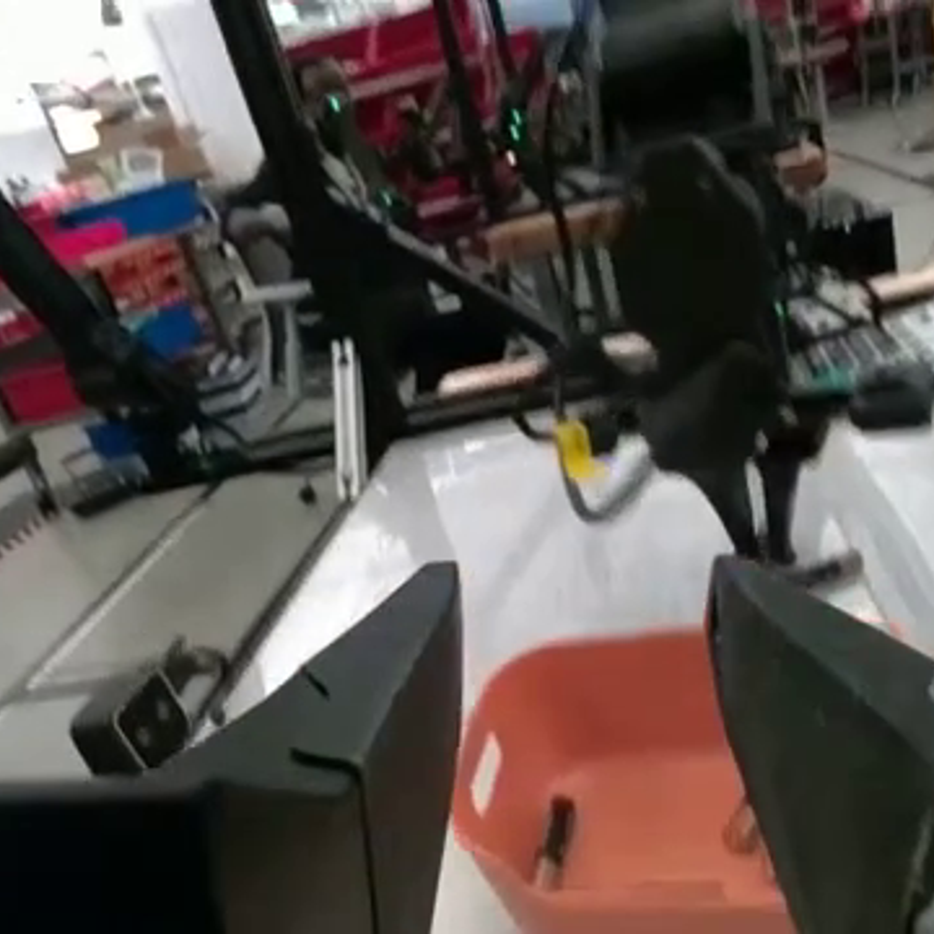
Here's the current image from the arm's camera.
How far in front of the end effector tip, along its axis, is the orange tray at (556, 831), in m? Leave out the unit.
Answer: 0.146
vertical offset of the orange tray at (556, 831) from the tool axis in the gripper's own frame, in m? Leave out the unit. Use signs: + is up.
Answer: -0.177
